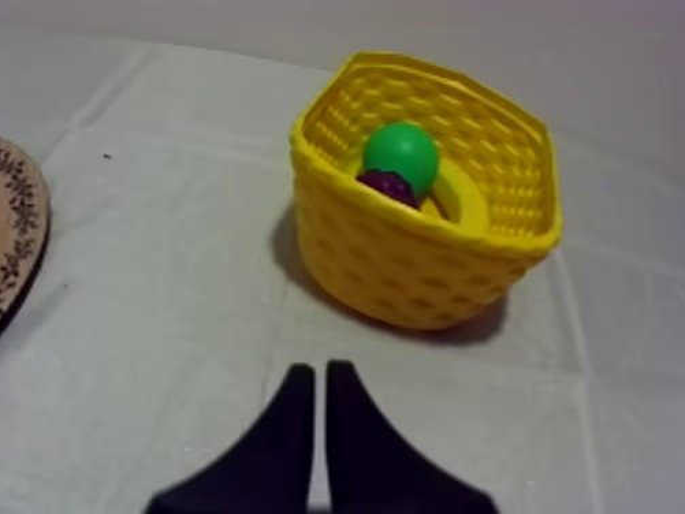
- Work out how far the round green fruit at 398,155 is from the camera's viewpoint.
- 406 millimetres
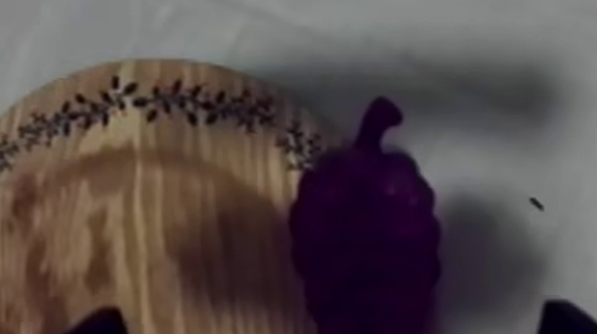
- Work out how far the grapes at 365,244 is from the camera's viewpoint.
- 255 millimetres
